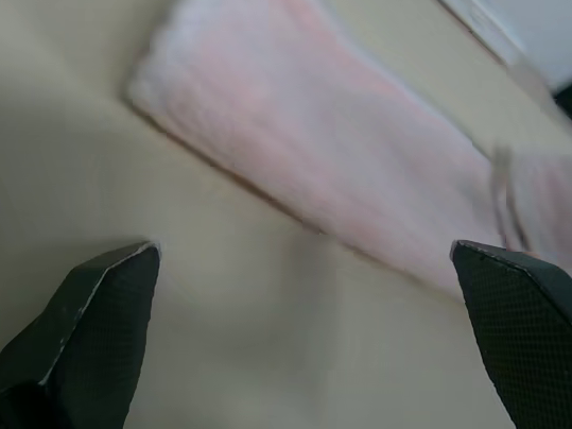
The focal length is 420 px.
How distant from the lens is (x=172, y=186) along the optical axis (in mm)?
108

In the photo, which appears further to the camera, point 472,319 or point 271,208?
point 271,208

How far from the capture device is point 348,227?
0.14 meters

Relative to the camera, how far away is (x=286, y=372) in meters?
0.11

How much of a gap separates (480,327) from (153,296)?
7.1 centimetres

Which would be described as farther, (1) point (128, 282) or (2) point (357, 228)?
(2) point (357, 228)

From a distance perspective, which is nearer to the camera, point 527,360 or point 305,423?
point 527,360

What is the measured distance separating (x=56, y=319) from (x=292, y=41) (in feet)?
0.45

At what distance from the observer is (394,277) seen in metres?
0.15

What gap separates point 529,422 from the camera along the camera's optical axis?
2.77 inches

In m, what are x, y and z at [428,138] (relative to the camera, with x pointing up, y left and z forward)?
(0.038, -0.071, 0.211)

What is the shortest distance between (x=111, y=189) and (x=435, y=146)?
6.56 inches

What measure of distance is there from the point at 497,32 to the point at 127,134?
0.55m

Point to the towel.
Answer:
[353, 165]

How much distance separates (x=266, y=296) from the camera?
113mm

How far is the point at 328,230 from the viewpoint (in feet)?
0.45

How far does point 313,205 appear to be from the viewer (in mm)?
136

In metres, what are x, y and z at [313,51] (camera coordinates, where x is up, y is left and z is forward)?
(0.068, -0.011, 0.174)
